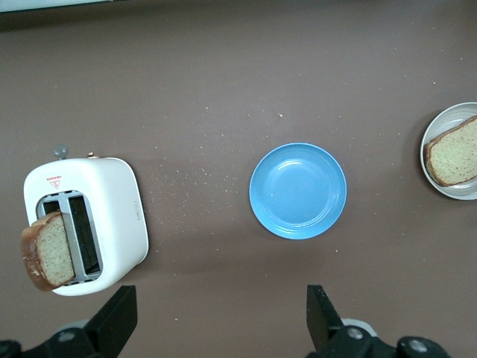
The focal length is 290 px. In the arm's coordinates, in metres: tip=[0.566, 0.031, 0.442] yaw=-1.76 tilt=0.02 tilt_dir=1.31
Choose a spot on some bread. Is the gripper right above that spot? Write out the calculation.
Bread: pixel (45, 247)
Going straight down, the gripper lands at: (241, 193)
Offset right in the picture ≈ -0.277 m
Offset up in the picture ≈ -0.047 m
Picture right, in the arm's axes = (cos(yaw), sin(yaw)) = (cos(-1.76), sin(-1.76)) = (-0.188, -0.982)
Picture up, in the arm's axes = (-sin(yaw), cos(yaw)) = (0.982, -0.188)
Move = offset right * picture right + offset up * picture up = -0.277 * (-0.188, -0.982) + (-0.047) * (0.982, -0.188) = (0.006, 0.281) m
Target = tip + move = (0.566, 0.031) + (0.006, 0.281) = (0.572, 0.312) m
Length of the move = sqrt(0.006^2 + 0.281^2) = 0.281 m
Lined up (within 0.02 m)? 0.281 >= 0.02, so no
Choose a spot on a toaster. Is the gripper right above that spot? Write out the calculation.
Toaster: pixel (93, 189)
Going straight down, the gripper lands at: (241, 193)
Offset right in the picture ≈ -0.229 m
Offset up in the picture ≈ 0.031 m
Picture right, in the arm's axes = (cos(yaw), sin(yaw)) = (cos(-1.76), sin(-1.76)) = (-0.188, -0.982)
Picture up, in the arm's axes = (-sin(yaw), cos(yaw)) = (0.982, -0.188)
Move = offset right * picture right + offset up * picture up = -0.229 * (-0.188, -0.982) + 0.031 * (0.982, -0.188) = (0.073, 0.219) m
Target = tip + move = (0.566, 0.031) + (0.073, 0.219) = (0.639, 0.250) m
Length of the move = sqrt(0.073^2 + 0.219^2) = 0.231 m
Lined up (within 0.02 m)? 0.231 >= 0.02, so no
